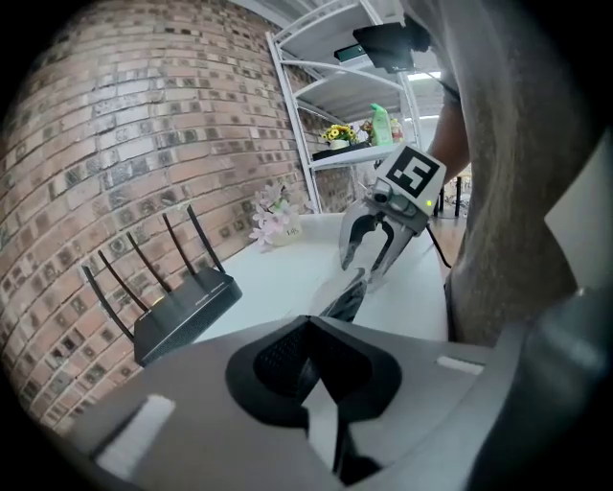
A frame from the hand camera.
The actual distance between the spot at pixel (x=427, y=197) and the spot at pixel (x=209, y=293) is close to 390 millimetres.
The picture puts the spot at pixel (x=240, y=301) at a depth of 277 millimetres.
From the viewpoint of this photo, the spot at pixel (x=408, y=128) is 910 millimetres away.
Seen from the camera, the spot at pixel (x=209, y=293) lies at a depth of 248 millimetres.
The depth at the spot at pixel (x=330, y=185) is 1099 millimetres.
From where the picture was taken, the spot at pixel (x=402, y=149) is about 146 millimetres away.
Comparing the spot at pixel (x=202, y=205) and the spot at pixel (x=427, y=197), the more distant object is the spot at pixel (x=202, y=205).
